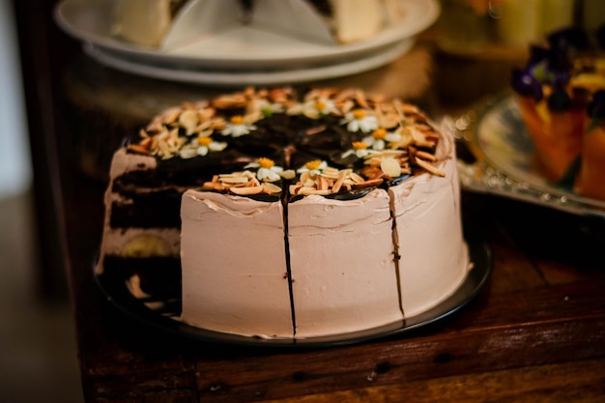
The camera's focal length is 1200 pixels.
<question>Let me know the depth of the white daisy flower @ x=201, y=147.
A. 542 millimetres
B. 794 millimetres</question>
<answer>B. 794 millimetres</answer>
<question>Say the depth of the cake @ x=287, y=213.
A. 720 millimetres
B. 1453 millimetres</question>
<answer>A. 720 millimetres</answer>
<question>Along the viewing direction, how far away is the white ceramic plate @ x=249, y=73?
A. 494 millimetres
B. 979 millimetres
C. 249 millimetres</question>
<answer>B. 979 millimetres</answer>
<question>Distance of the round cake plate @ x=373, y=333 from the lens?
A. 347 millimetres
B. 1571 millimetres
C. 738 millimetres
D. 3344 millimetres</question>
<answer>C. 738 millimetres</answer>
